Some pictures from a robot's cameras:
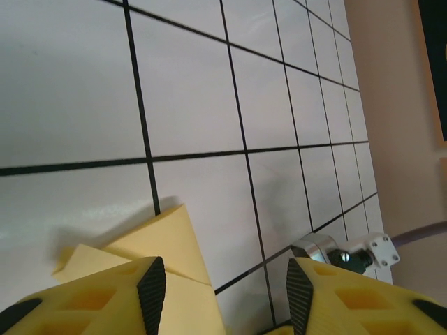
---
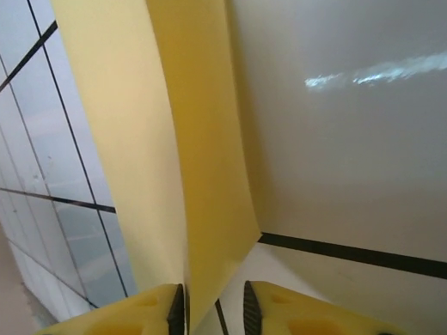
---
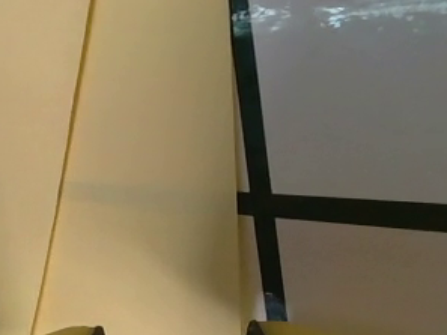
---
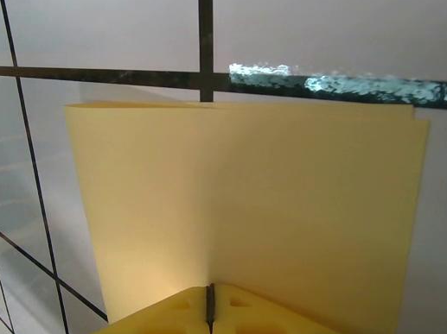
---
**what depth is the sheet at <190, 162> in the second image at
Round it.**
0.09 metres

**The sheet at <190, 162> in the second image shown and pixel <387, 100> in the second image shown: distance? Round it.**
0.05 metres

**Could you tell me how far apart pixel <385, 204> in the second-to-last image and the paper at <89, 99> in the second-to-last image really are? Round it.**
0.06 metres

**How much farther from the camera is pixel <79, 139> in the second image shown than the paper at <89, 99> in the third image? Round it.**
0.08 metres

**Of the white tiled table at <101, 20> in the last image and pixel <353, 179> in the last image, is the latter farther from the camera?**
no

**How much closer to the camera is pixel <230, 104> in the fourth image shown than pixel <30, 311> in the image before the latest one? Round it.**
0.07 metres

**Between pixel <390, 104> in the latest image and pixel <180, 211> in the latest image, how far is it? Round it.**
0.06 metres

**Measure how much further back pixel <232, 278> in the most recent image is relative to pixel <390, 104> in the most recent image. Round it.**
0.03 metres

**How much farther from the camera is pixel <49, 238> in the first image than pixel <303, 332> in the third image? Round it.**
0.04 metres

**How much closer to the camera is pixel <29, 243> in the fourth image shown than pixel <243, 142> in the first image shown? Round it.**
0.07 metres

